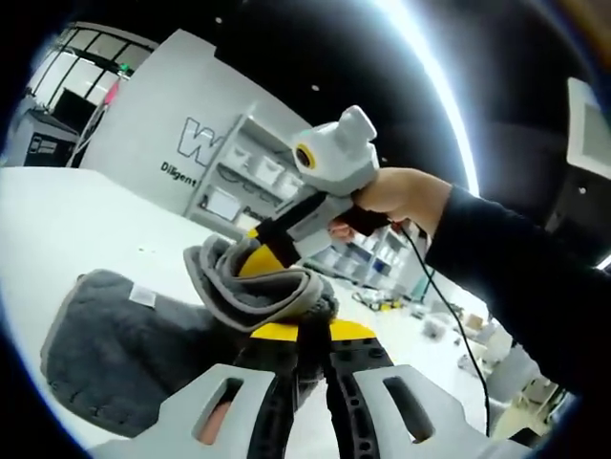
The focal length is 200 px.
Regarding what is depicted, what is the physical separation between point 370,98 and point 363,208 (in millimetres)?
2543

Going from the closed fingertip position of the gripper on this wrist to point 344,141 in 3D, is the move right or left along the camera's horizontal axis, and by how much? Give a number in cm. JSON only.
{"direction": "right", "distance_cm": 3.5}

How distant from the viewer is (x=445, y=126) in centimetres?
188.3

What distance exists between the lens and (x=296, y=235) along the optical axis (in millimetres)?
196

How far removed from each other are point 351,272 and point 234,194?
2418 millimetres

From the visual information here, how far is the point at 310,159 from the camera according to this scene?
18.7 centimetres

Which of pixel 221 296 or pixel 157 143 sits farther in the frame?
pixel 157 143

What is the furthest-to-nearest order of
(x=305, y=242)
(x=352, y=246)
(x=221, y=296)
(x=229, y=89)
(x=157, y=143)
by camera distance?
(x=352, y=246) → (x=229, y=89) → (x=157, y=143) → (x=305, y=242) → (x=221, y=296)

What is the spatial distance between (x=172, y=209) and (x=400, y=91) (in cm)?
308.3

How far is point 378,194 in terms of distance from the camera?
0.199 metres

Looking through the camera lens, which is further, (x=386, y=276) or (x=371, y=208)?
(x=386, y=276)

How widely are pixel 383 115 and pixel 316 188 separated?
105.37 inches

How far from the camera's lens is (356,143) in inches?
6.82

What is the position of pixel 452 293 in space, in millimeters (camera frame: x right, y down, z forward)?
(3911, 1757, 4320)

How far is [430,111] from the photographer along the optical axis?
1.803m

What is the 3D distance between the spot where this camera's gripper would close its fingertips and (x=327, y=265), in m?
3.105

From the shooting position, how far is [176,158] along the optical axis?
1992 millimetres

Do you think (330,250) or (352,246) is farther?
(352,246)

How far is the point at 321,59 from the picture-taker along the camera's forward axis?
66.97 inches

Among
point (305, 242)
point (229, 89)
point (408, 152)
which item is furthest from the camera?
point (408, 152)

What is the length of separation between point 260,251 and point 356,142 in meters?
0.134

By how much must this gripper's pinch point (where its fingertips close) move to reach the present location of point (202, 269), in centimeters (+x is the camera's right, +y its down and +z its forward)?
(-8.8, -1.6, 3.1)

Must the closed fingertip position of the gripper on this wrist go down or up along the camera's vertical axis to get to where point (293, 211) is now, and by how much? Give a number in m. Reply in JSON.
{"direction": "up", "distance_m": 0.068}

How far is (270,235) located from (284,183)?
2.116 meters

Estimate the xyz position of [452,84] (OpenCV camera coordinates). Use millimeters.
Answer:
(1495, -1501, 1297)

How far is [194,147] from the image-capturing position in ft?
6.877

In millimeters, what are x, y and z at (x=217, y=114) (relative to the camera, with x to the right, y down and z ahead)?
(-1190, -1482, 2135)
